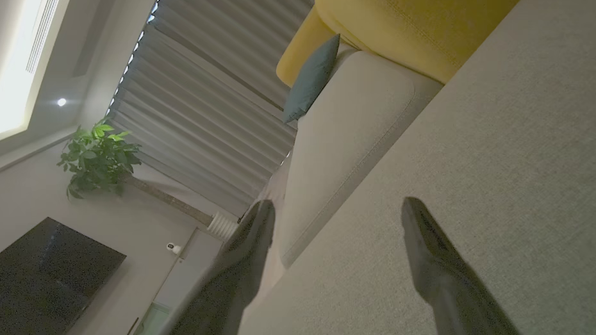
* **nearer of the spot at pixel 201,204 and the spot at pixel 397,97:** The spot at pixel 397,97.
* **the spot at pixel 420,170 or the spot at pixel 46,75 in front:** The spot at pixel 420,170.
* **the spot at pixel 63,129 depth value:** 158.9 inches.
* **nearer item, the spot at pixel 594,223 vs the spot at pixel 325,275:** The spot at pixel 594,223.
